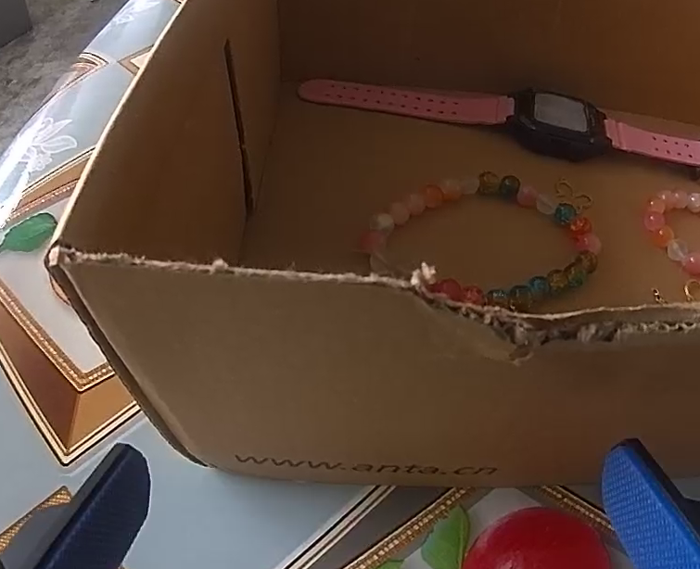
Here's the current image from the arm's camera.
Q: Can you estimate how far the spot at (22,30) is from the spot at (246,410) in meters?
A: As the crow flies, the spot at (246,410) to the spot at (22,30) is 1.573 m.
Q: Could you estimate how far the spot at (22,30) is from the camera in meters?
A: The image puts the spot at (22,30) at a depth of 1.235 m.
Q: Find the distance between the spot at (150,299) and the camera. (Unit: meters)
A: The distance from the camera to the spot at (150,299) comes out to 0.089 m.
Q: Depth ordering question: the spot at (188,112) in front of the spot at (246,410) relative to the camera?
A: No
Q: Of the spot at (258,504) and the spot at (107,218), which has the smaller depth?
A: Between the spot at (258,504) and the spot at (107,218), the one that comes first in depth is the spot at (107,218).
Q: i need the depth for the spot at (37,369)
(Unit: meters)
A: The depth of the spot at (37,369) is 0.192 m.
